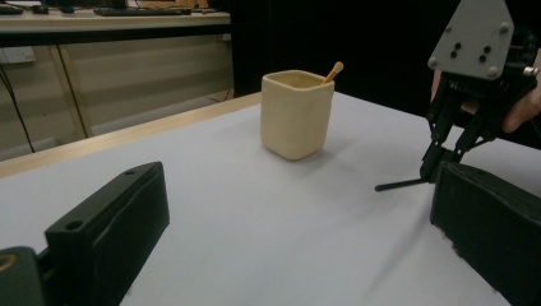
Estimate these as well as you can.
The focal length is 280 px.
The longest measurement of the cream square cup is around 13.8 centimeters.
Side to side, the width of the cream square cup is about 9.8 centimeters.
The actual distance between the cream square cup at (294, 117) and the thin black stick at (398, 185) is close to 16.5 centimeters.
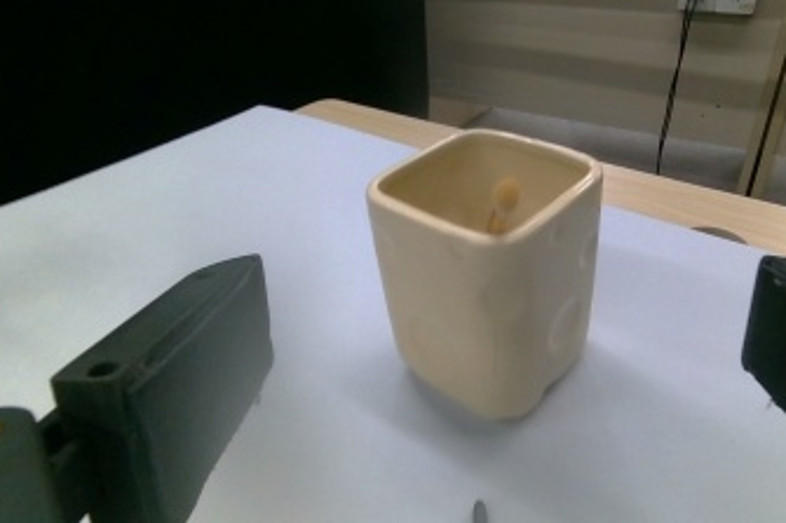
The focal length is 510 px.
The actual distance between the thin wooden stick at (503, 205) and the cream square cup at (489, 268) is close to 8.3 centimeters.
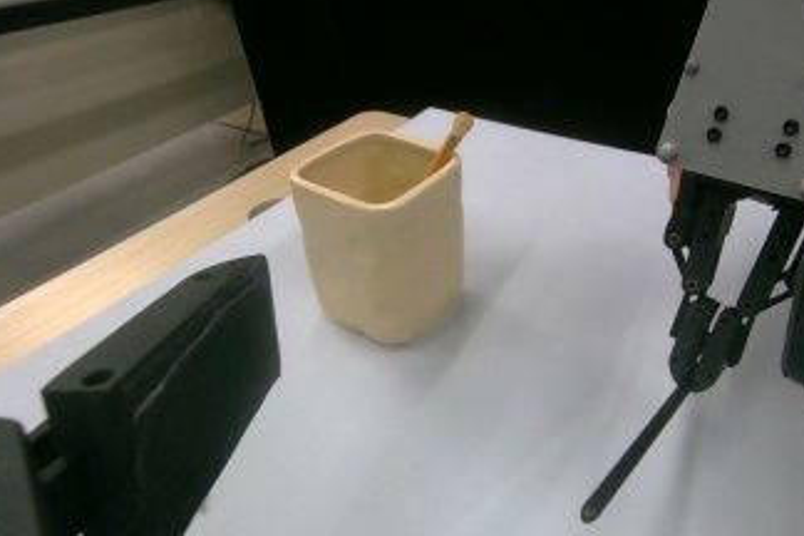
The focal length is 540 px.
The actual distance between the wooden stick at (450, 142) and the beige square cup at (380, 239) is close to 7.4 centimeters.
